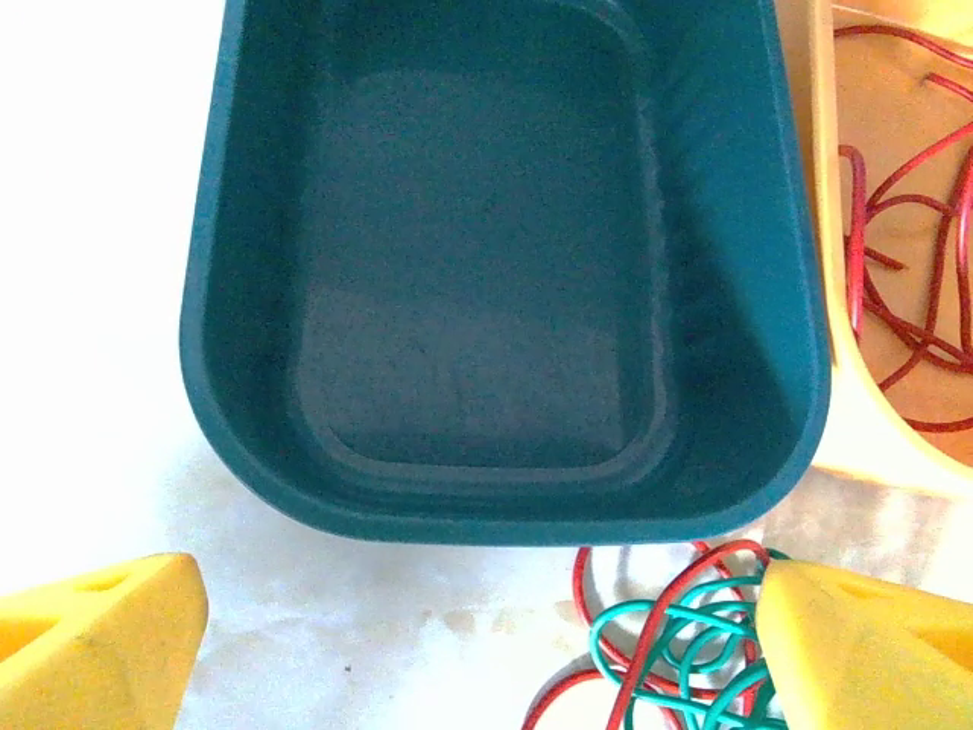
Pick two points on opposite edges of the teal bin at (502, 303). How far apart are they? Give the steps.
True size ≈ 16.3 cm
Edges: (187, 272), (817, 272)
Apparent size = 817 - 187 = 630 px
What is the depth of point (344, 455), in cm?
19.3
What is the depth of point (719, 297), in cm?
19.7
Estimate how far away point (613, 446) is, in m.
0.207
